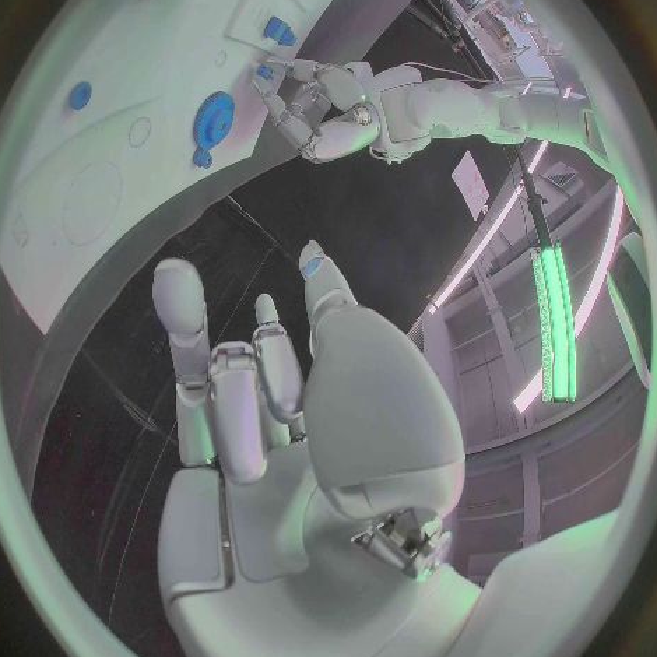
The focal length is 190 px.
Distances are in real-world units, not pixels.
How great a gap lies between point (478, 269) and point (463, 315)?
0.658 metres

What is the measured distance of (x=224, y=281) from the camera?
0.707 metres

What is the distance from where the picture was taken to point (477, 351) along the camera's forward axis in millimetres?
2340

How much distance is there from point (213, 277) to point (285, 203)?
1.453 ft

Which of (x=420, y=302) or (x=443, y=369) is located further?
(x=443, y=369)

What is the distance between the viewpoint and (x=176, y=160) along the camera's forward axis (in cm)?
13.5

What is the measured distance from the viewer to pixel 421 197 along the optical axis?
0.837 metres

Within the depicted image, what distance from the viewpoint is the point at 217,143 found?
6.31 inches

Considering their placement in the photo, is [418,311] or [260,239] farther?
[418,311]

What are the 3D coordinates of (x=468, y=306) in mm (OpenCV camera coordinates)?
(2303, -281, 2586)

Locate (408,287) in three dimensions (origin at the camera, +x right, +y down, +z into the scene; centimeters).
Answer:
(48.0, -19.6, 105.6)

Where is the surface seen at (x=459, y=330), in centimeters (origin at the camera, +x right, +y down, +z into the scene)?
(215.3, 2.9, 267.6)

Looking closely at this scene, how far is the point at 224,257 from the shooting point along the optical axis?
2.366 feet

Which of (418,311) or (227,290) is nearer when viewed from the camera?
(227,290)

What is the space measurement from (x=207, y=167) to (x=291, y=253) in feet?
2.541

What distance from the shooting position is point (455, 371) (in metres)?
2.526

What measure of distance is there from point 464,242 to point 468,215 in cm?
13.5

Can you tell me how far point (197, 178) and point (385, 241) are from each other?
908 mm

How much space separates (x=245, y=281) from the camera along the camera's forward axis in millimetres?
767

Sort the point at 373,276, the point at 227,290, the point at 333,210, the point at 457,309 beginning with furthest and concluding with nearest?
the point at 457,309 → the point at 373,276 → the point at 333,210 → the point at 227,290

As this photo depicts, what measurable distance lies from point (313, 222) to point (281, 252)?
20.3 cm

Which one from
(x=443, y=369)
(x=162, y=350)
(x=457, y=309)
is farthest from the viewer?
(x=457, y=309)

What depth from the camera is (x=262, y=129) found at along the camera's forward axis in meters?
0.259
